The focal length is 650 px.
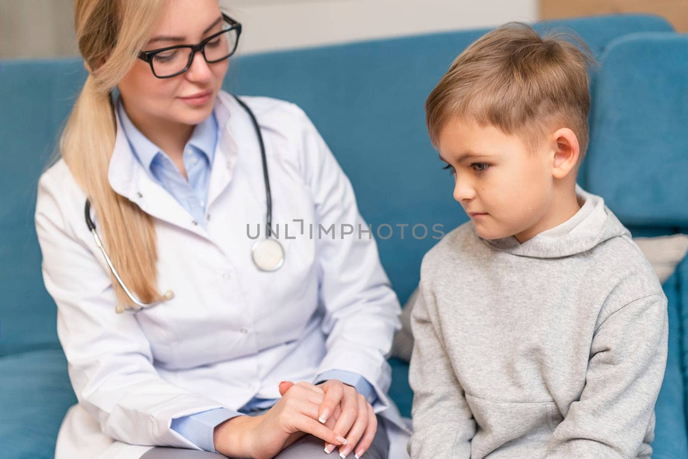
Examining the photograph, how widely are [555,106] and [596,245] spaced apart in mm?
223

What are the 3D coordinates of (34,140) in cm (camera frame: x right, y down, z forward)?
(-80, -23, 168)

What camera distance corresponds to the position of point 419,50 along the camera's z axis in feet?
5.20

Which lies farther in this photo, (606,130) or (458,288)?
(606,130)

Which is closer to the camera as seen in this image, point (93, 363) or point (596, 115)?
point (93, 363)

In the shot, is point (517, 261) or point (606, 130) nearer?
point (517, 261)

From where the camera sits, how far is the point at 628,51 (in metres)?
1.38

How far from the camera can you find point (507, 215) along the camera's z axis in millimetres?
959

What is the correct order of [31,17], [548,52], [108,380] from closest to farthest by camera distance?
[548,52]
[108,380]
[31,17]

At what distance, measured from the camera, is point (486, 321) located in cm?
105

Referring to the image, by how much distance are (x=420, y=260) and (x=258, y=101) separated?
548 millimetres

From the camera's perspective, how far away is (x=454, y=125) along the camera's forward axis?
95 centimetres

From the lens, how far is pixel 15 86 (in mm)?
1697

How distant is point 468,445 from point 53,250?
2.68 ft

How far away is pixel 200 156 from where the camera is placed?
1295mm

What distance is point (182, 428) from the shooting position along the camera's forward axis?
42.6 inches

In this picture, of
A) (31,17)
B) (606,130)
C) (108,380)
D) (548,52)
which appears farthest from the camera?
(31,17)

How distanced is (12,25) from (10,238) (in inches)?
47.9

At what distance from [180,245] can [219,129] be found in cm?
26

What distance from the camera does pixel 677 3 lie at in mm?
1849

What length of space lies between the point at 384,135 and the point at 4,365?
1070 mm

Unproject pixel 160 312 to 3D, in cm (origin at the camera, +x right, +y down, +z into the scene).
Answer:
(-33, 15, 118)

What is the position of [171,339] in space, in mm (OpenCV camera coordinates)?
(-322, 204, 1211)
